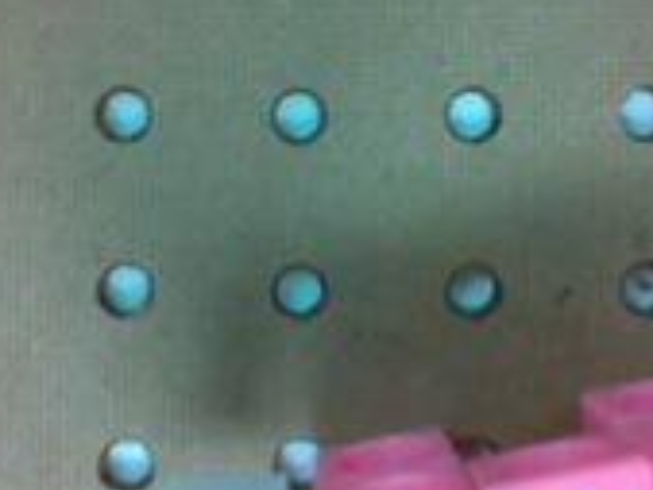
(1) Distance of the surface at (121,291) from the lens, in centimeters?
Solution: ~17.2 centimeters
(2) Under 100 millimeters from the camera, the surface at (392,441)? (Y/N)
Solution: N
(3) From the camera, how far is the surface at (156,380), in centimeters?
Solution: ~17.2 centimeters
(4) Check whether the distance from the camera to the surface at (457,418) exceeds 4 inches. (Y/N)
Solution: Y
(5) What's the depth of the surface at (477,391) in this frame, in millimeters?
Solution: ~172 millimeters
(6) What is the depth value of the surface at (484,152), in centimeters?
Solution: ~17.0 centimeters
